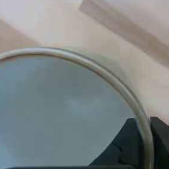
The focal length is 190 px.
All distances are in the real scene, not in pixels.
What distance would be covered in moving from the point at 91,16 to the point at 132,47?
0.053m

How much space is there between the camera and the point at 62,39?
0.214m

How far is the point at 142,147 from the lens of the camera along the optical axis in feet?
0.271

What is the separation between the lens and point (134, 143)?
0.072 metres

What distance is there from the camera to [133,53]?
0.206 meters

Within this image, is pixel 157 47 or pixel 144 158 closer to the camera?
pixel 144 158

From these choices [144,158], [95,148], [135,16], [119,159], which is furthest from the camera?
[135,16]

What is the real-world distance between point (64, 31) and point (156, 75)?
110 mm

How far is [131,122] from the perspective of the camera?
0.095 m

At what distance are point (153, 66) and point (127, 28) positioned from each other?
0.164ft

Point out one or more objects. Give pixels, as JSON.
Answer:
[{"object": "cream-white mug", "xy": [43, 127]}]

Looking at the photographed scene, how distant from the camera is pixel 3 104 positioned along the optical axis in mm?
106

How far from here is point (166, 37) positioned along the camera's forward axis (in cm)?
19.7

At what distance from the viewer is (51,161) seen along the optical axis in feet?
0.382

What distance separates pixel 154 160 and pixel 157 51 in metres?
0.148

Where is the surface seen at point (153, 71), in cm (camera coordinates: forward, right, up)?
(20.7, 7.6, 1.5)

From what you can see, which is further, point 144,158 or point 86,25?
point 86,25

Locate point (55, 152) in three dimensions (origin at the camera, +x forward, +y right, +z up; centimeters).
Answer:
(11.6, -1.7, -4.0)
